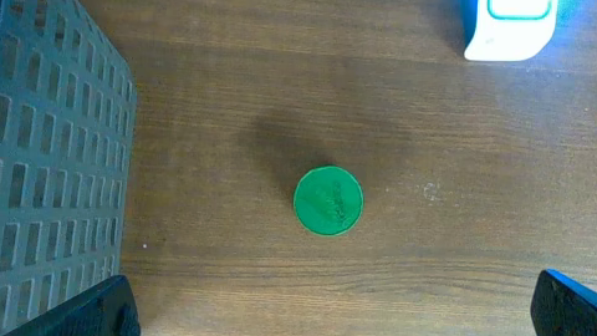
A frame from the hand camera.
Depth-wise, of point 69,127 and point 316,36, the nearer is point 69,127.
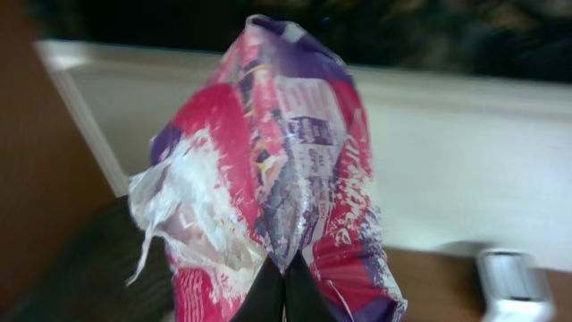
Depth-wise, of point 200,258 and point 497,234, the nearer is point 200,258.
